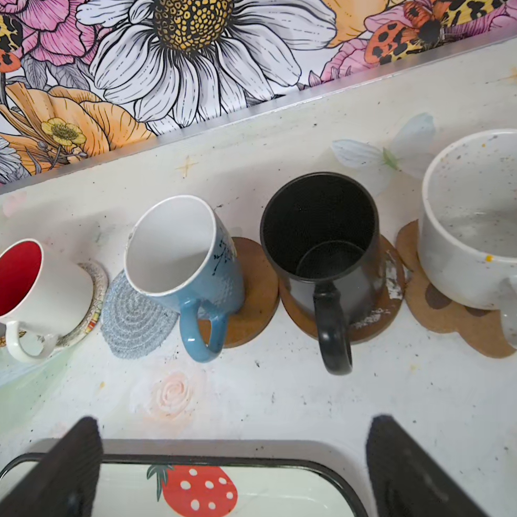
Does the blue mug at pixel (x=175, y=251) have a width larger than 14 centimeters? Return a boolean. False
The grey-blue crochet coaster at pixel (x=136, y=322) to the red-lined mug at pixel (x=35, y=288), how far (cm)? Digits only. 10.5
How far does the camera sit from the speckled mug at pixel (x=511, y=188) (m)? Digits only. 0.256
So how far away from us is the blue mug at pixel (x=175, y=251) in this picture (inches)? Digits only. 12.6
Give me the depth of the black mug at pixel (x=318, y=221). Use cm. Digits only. 30.3
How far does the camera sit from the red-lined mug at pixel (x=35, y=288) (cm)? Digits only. 35.0
